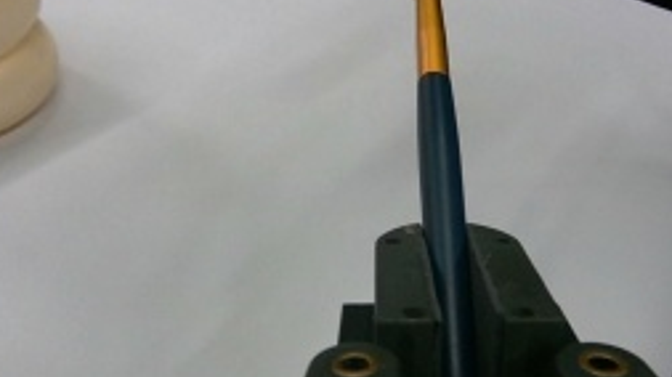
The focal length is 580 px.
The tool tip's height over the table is 9.8 centimeters.
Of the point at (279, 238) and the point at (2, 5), the point at (279, 238) is lower.
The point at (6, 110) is 1.6 centimeters above the table.
